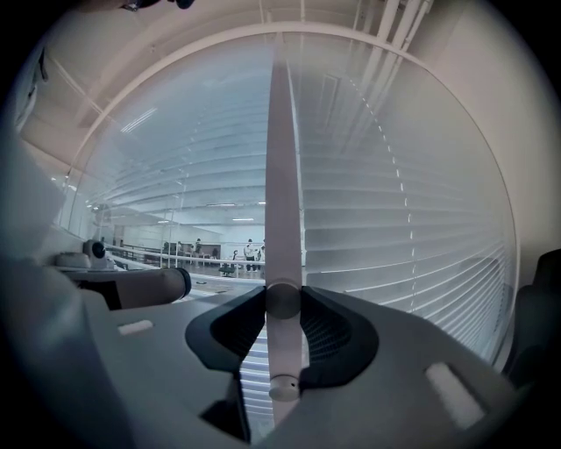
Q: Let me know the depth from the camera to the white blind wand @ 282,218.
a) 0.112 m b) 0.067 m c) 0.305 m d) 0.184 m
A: a
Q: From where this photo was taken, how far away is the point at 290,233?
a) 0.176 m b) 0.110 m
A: b
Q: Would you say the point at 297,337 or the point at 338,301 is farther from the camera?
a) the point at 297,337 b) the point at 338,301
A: a
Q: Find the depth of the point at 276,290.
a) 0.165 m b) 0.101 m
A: b
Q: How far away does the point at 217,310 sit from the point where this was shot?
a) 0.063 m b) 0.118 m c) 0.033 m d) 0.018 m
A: a
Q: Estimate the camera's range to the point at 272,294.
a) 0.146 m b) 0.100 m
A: b
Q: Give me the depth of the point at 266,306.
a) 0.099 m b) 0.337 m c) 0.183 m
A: a
